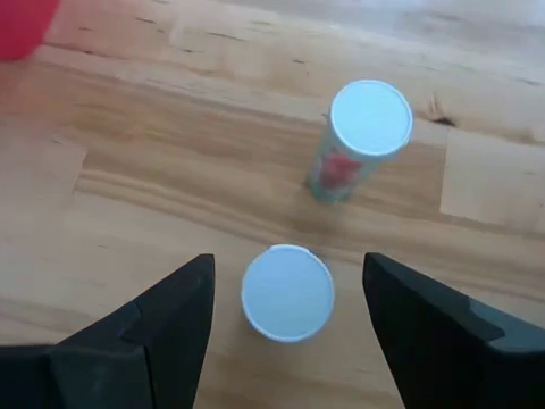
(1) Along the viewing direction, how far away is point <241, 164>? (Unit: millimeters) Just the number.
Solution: 169
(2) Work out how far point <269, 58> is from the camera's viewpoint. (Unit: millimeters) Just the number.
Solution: 183
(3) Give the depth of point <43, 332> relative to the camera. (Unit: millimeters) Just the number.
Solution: 152
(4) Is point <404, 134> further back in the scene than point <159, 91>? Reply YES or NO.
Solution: NO
